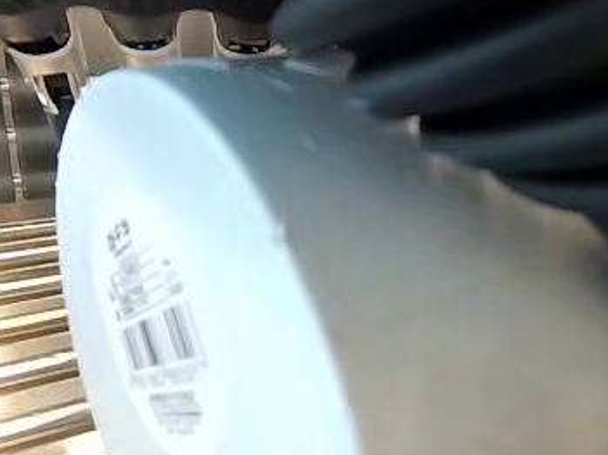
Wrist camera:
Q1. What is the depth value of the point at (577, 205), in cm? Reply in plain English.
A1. 6.5 centimeters, roughly.

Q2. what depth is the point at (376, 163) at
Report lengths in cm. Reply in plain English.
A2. Depth: 6.3 centimeters.

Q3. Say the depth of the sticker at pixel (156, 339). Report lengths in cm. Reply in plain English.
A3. I'd say 7.2 centimeters.

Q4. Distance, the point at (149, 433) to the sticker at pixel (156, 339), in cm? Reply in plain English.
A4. About 1.5 centimeters, straight-line.

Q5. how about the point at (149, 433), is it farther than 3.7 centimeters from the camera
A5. Yep

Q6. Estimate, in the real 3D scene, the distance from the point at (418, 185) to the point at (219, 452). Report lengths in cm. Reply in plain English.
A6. ~3.9 centimeters

